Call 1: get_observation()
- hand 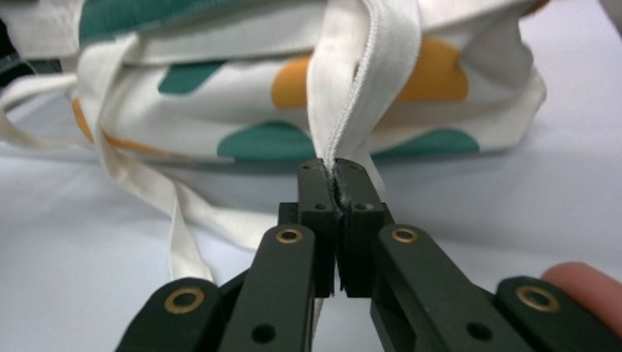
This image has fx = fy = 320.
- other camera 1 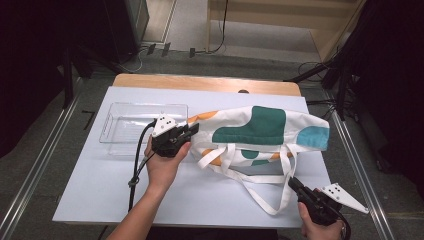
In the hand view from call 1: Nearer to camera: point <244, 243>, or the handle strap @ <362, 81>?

handle strap @ <362, 81>

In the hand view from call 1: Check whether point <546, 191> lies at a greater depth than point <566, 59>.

No

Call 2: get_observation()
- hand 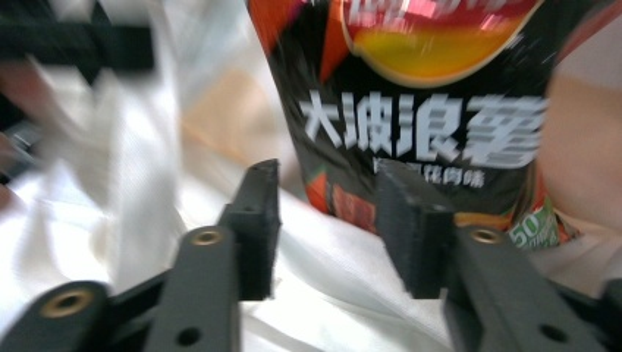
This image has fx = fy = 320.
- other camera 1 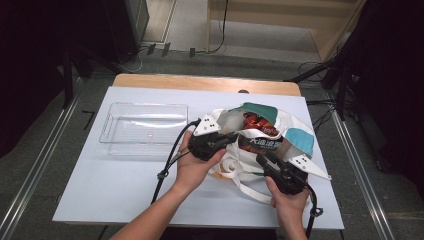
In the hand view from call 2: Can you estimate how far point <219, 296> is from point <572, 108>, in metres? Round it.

0.27

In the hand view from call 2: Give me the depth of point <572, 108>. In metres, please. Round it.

0.22

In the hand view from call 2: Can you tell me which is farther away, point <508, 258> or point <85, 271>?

point <85, 271>

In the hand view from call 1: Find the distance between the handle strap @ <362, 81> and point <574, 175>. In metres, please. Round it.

0.17

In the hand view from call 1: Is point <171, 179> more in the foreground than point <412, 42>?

No

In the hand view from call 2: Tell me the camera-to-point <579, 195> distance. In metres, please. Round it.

0.20

